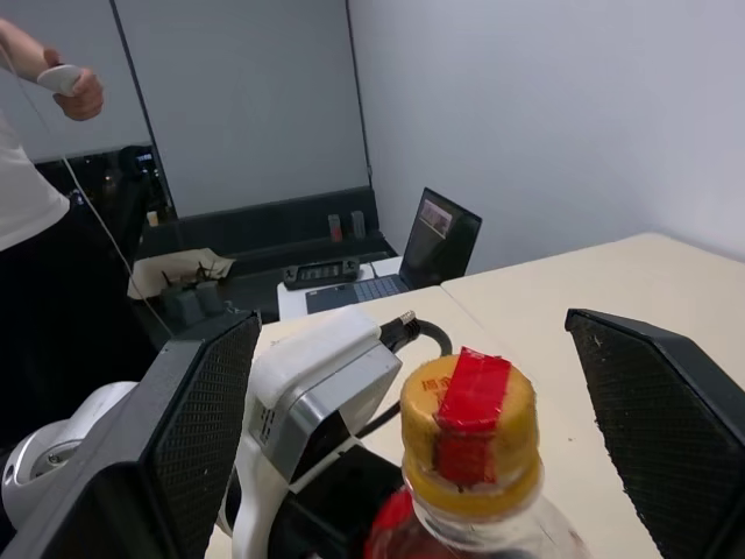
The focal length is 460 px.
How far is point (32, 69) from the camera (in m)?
0.884
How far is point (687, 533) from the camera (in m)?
0.068
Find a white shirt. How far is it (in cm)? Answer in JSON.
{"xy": [32, 206], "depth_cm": 82.4}
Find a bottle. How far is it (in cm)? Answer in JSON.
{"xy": [469, 503], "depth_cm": 8.9}
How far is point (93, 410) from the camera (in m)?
0.271
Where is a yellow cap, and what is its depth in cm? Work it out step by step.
Pixel: (440, 447)
Edges: (468, 376), (473, 518)
Size in the image = √((473 − 468)² + (518 − 376)²) = 142 px
Physical size ≈ 2.7 cm
Depth = focal length × physical size / size in the image = 460 × 2.7 / 142 = 8.7 cm
